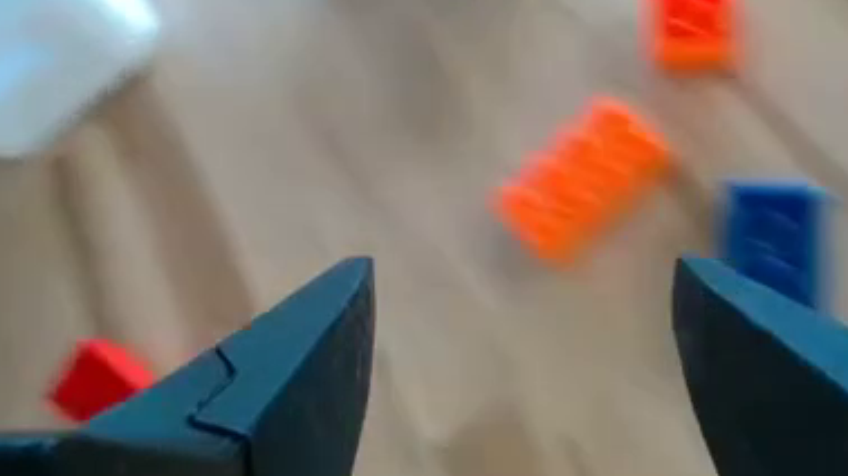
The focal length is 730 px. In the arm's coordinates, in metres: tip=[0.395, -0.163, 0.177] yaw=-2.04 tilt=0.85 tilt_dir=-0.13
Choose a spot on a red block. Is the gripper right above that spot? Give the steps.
Red block: at (102, 380)
Going straight down, the gripper lands at: (667, 406)
Gap right in the image ~ -0.240 m
Gap up in the image ~ 0.016 m
Image right, in the arm's axes = (cos(yaw), sin(yaw)) = (cos(-2.04), sin(-2.04)) = (-0.452, -0.892)
Image up, in the arm's axes = (-sin(yaw), cos(yaw)) = (0.892, -0.452)
Move = gap right * image right + gap up * image up = -0.240 * (-0.452, -0.892) + 0.016 * (0.892, -0.452) = (0.123, 0.207) m
New position = tip + move = (0.395, -0.163) + (0.123, 0.207) = (0.518, 0.044) m
Length of the move = sqrt(0.123**2 + 0.207**2) = 0.241 m
Lined up (within 0.02 m)? 0.241 >= 0.02, so no
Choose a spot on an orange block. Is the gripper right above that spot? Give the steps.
Orange block: at (579, 182)
Going straight down, the gripper lands at: (667, 406)
Gap right in the image ~ -0.021 m
Gap up in the image ~ 0.081 m
Image right, in the arm's axes = (cos(yaw), sin(yaw)) = (cos(-2.04), sin(-2.04)) = (-0.452, -0.892)
Image up, in the arm's axes = (-sin(yaw), cos(yaw)) = (0.892, -0.452)
Move = gap right * image right + gap up * image up = -0.021 * (-0.452, -0.892) + 0.081 * (0.892, -0.452) = (0.082, -0.018) m
New position = tip + move = (0.395, -0.163) + (0.082, -0.018) = (0.477, -0.181) m
Length of the move = sqrt(0.082**2 + (-0.018)**2) = 0.084 m
Lined up (within 0.02 m)? 0.084 >= 0.02, so no
